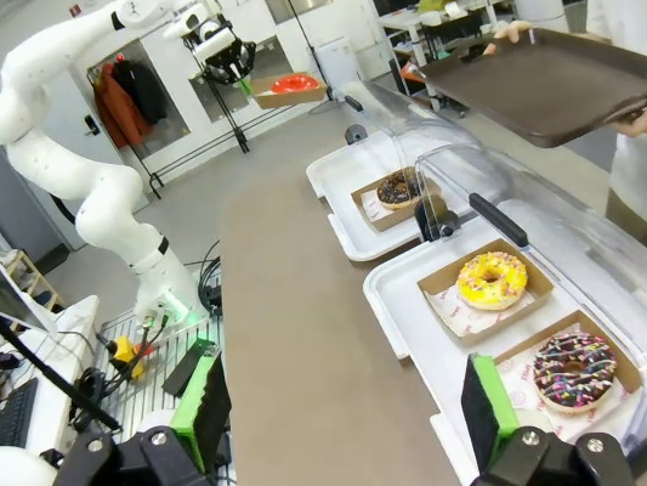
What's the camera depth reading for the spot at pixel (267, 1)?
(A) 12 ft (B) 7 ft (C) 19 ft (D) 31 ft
(A)
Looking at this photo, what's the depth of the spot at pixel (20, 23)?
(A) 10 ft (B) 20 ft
(A)
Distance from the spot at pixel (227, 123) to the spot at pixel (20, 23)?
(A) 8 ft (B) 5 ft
(A)
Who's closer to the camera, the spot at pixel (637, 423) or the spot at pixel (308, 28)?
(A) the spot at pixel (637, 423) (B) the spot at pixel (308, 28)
(A)
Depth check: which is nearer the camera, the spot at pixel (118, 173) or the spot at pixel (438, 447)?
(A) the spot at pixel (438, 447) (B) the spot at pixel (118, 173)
(A)
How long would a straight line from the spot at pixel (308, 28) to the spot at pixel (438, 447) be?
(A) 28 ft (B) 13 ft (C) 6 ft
(B)
